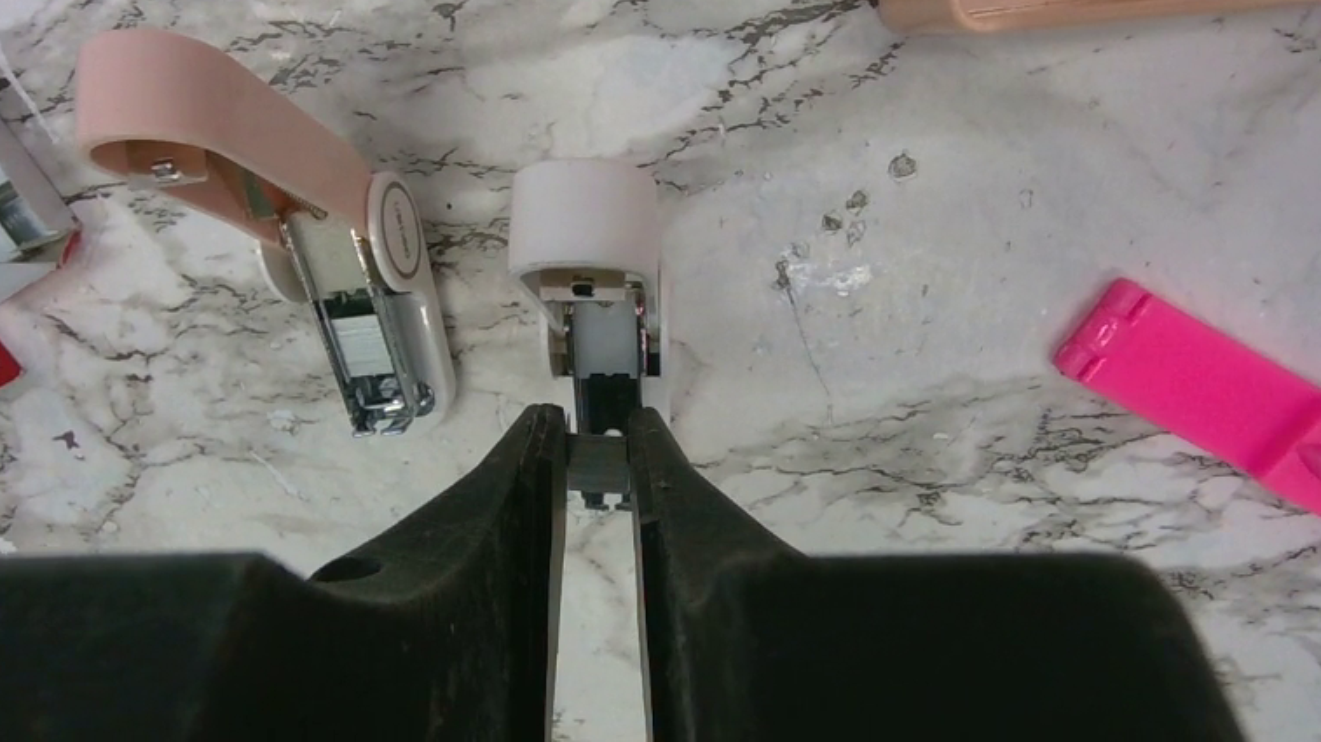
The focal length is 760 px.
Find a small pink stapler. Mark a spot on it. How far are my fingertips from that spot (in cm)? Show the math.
Where the fingertips would meet: pixel (597, 423), depth: about 14.9 cm
Small pink stapler: pixel (1145, 357), depth: about 17.1 cm
Ahead = object depth - fingertip depth = 17.1 - 14.9 = 2.2 cm
Right of the fingertips: about 12.4 cm
Down from the fingertips: about -1.2 cm
Straight-line distance = sqrt(ahead^2 + right^2 + down^2) = sqrt(2.2^2 + 12.4^2 + (-1.2)^2) = 12.7 cm
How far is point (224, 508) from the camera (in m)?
0.208
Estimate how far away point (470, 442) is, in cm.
19.7
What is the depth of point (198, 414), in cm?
19.8
